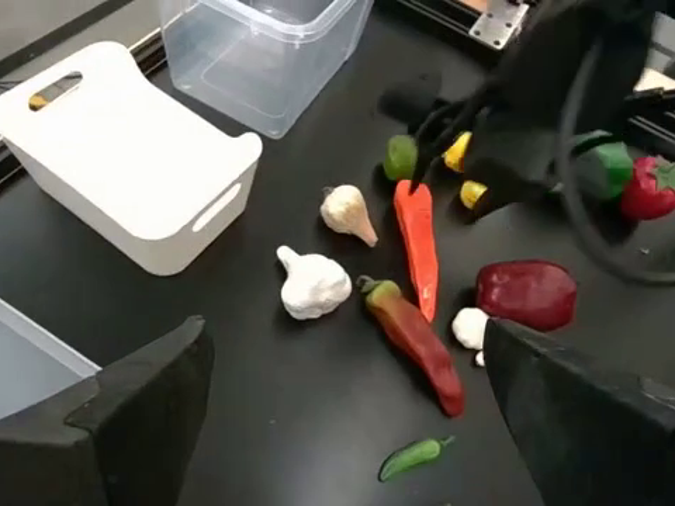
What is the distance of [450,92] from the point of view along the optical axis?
606 millimetres

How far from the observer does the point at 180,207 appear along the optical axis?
34.6cm

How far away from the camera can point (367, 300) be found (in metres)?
0.40

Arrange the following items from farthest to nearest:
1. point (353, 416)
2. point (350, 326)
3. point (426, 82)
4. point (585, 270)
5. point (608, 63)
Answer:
point (585, 270), point (350, 326), point (353, 416), point (426, 82), point (608, 63)

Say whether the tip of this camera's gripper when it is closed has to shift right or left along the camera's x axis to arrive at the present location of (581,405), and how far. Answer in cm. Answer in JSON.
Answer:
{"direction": "right", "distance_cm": 3.6}

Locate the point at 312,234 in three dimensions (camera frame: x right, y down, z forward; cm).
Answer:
(-2.5, -1.9, 45.3)

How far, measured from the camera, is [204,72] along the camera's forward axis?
1.509 feet

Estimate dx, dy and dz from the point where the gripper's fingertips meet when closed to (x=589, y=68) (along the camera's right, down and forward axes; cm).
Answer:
(12.0, -11.1, 12.1)

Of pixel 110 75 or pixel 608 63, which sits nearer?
pixel 608 63

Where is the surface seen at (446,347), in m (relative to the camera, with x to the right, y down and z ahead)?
(0.099, 0.087, 0.423)

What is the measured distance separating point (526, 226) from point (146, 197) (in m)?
0.40

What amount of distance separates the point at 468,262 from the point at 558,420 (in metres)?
0.41

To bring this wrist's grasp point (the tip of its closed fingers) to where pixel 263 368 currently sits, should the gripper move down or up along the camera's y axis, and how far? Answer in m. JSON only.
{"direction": "down", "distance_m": 0.077}

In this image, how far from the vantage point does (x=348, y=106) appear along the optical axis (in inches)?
21.75

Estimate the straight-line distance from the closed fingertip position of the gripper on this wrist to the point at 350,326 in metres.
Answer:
0.31

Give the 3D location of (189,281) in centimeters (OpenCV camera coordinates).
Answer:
(-13.3, 2.6, 40.1)

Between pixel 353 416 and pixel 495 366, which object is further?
pixel 353 416

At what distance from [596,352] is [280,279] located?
31.6 cm

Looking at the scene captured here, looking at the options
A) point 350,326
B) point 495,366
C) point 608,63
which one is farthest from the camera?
point 350,326

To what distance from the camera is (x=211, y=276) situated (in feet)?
1.34

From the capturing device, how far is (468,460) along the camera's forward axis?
14.92 inches

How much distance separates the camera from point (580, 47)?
22.9 cm

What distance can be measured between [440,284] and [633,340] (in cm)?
20.4

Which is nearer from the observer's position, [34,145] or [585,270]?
[34,145]

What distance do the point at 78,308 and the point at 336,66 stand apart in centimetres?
39.9

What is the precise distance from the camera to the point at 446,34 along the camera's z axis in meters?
0.66

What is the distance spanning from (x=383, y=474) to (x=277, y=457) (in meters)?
0.08
